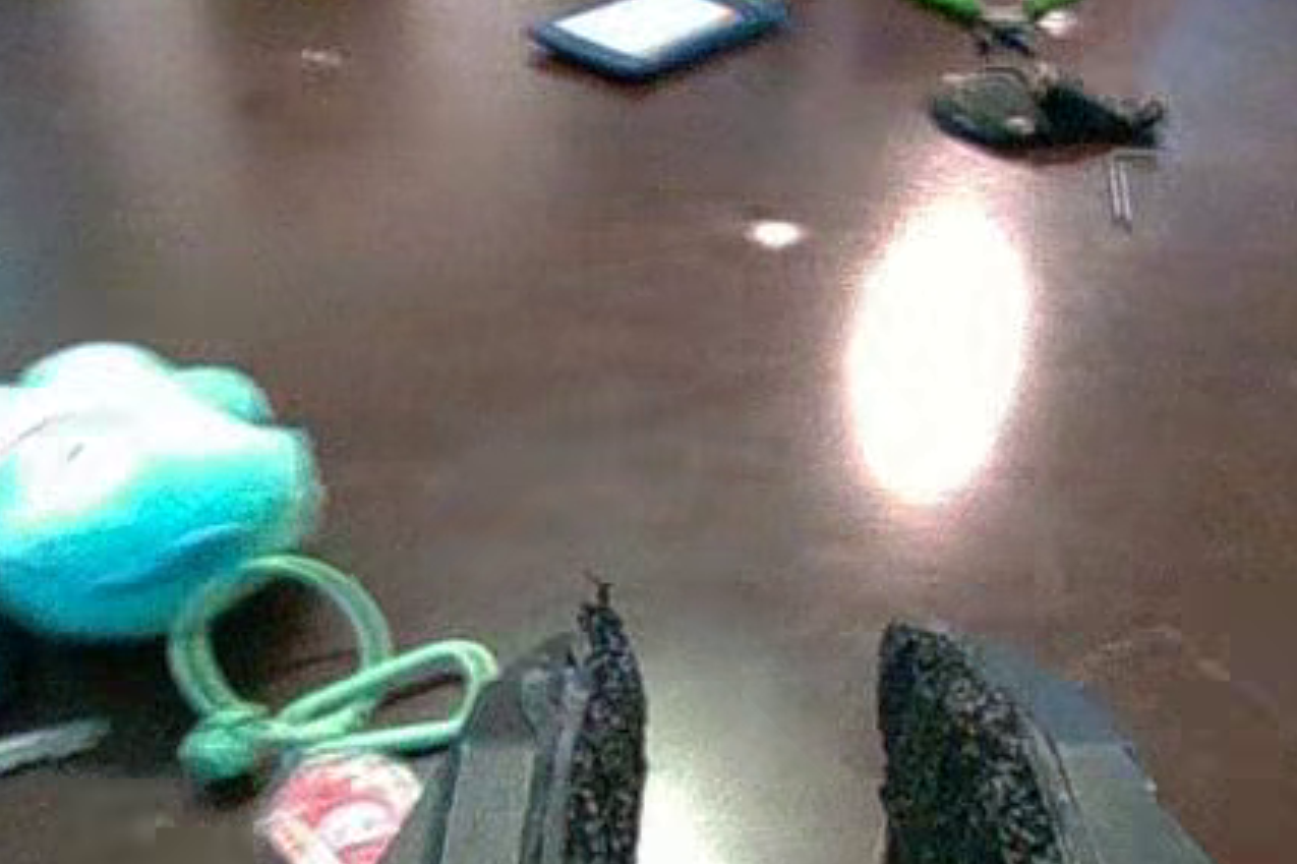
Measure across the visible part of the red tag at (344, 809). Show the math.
True size ≈ 2.5 cm
Opposite edges: (285, 863), (396, 763)
Size in pixels = √((396 − 285)² + (863 − 763)²) = 149 px
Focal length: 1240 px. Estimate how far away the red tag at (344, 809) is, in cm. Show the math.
Depth = focal length × true size / size in pixels = 1240 × 2.5 / 149 = 20.8 cm
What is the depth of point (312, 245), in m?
0.409
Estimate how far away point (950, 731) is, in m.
0.090
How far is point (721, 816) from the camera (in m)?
0.210
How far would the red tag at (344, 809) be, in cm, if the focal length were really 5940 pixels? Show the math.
Depth = focal length × true size / size in pixels = 5940 × 2.5 / 149 = 99.7 cm
